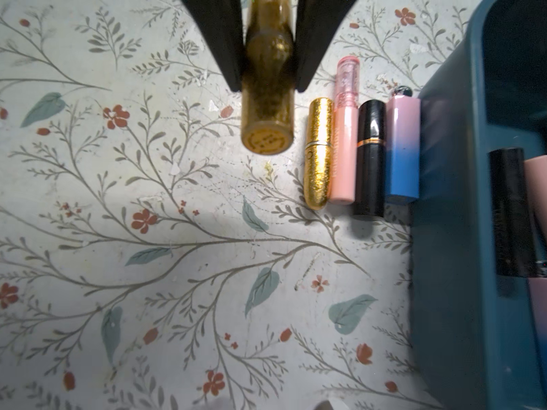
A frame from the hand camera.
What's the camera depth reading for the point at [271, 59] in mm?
76
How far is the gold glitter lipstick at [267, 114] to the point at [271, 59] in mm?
18
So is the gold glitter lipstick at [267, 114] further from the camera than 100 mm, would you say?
Nope.
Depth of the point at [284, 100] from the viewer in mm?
75
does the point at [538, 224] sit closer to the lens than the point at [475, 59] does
Nope.
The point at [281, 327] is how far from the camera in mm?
148
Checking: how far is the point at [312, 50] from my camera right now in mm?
72
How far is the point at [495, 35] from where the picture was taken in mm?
165
